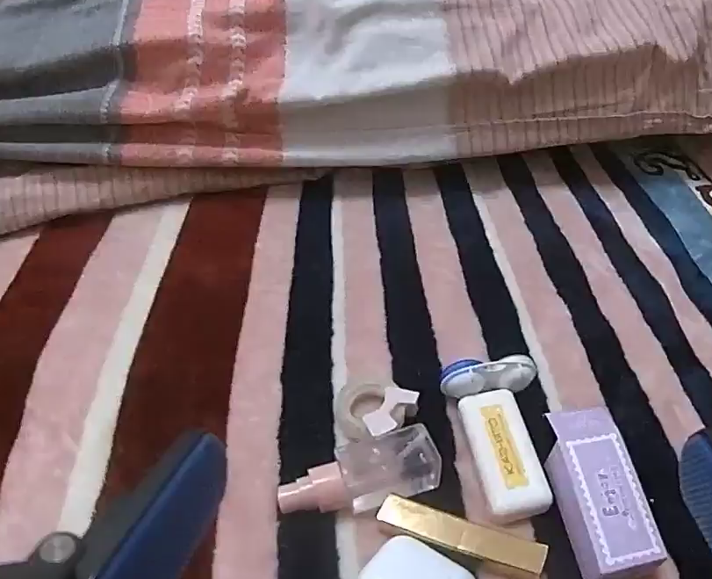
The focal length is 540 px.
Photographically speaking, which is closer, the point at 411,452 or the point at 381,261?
the point at 411,452

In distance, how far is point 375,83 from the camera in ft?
1.553

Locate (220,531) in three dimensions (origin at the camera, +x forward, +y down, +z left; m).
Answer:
(0.263, 0.128, 0.077)

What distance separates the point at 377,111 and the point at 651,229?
11.66 inches

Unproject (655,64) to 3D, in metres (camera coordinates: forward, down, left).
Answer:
(0.468, -0.240, -0.307)

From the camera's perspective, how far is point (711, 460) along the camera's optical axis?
85mm

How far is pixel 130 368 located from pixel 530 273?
31.9cm

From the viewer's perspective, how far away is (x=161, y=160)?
47.5 cm

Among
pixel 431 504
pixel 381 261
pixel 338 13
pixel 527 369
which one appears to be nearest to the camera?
pixel 431 504

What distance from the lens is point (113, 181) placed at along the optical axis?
47.5 centimetres

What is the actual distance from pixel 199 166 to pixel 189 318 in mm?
176

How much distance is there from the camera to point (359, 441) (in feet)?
1.013

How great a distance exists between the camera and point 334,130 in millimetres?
494

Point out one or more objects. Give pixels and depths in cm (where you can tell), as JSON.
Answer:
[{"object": "purple box", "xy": [604, 500], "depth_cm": 24.2}, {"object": "yellow label", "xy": [503, 454], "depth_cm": 28.6}, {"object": "gold bar", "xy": [462, 538], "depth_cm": 24.8}, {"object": "folded striped duvet", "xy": [326, 32], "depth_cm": 48.4}, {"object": "tape roll", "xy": [367, 406], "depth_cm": 32.9}, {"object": "clear spray bottle", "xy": [370, 467]}]

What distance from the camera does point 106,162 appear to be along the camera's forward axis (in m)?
0.465

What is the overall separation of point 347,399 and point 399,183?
27.9 centimetres

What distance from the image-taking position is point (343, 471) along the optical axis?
0.268 metres

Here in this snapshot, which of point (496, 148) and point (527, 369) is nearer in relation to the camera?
point (527, 369)
